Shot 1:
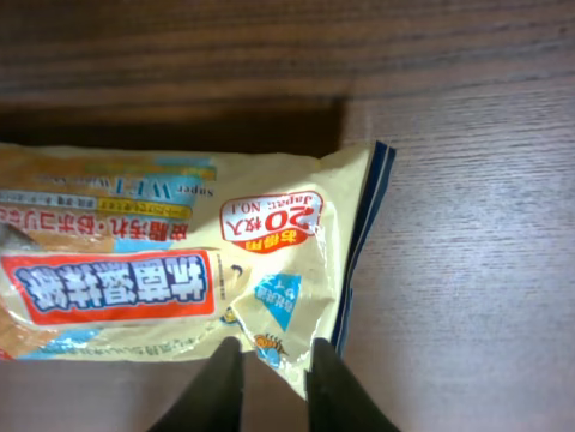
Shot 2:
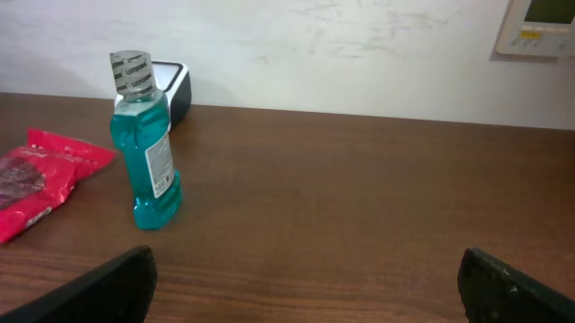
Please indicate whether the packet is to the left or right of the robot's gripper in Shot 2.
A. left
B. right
A
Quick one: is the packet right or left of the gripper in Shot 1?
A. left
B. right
A
